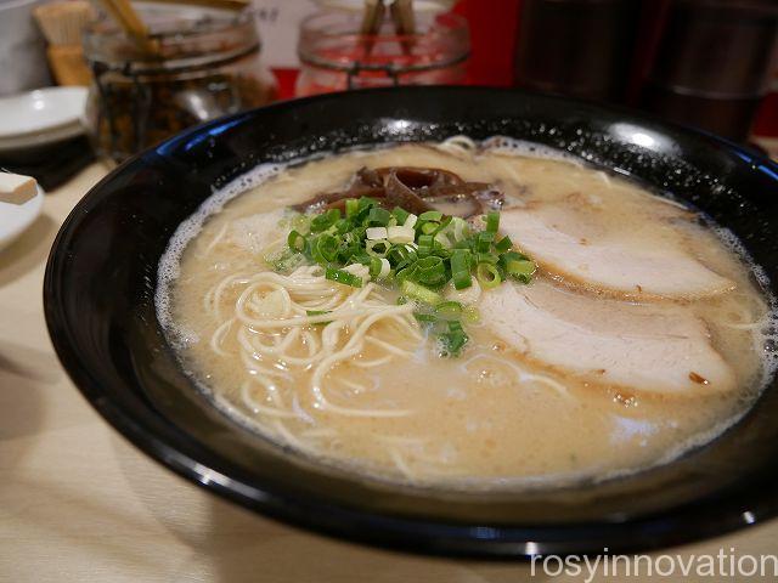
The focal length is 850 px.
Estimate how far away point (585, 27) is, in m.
0.39
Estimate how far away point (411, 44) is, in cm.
38.3
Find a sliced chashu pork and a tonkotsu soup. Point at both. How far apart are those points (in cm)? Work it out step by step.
Sliced chashu pork: pixel (609, 339), depth ≈ 25.0 cm
Tonkotsu soup: pixel (468, 317), depth ≈ 25.9 cm
Offset across the image ≈ 4.1 cm
Depth offset = 25.9 - 25.0 = 0.9 cm
Distance = sqrt(offset across the image^2 + depth offset^2) = sqrt(4.1^2 + 0.9^2) = 4.2 cm
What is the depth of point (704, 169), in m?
0.30
